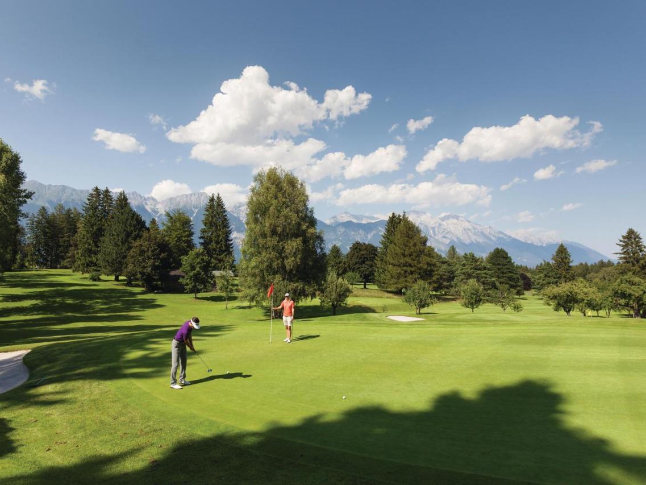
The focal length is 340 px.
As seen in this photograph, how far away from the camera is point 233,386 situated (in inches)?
421

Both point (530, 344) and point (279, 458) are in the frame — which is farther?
point (530, 344)

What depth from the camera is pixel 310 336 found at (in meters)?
18.5

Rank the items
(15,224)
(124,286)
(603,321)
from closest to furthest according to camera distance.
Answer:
(603,321) < (15,224) < (124,286)

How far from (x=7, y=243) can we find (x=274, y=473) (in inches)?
1963

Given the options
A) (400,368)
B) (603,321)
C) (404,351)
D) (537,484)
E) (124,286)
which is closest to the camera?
(537,484)

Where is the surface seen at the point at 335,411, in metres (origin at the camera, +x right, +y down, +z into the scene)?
(0.30, 4.29, 8.68)

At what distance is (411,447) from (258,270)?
3403 cm

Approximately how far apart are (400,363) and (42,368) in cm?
1494

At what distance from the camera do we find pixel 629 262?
250ft

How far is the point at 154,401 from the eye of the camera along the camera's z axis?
9.80m

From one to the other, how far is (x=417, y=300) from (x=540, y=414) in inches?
1354

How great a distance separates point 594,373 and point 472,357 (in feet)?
11.6

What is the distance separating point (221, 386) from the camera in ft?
35.4

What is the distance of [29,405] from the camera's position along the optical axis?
10050 millimetres

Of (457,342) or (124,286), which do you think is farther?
(124,286)

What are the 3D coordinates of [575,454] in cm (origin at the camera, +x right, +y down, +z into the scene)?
(464, 391, 648)

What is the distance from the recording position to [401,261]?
7959cm

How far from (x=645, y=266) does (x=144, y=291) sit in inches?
4045

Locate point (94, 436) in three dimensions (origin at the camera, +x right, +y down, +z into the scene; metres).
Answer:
(-5.46, 4.61, 7.91)

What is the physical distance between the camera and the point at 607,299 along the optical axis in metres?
42.2

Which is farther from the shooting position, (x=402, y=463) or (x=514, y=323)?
(x=514, y=323)

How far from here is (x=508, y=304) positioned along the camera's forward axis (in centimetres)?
4932
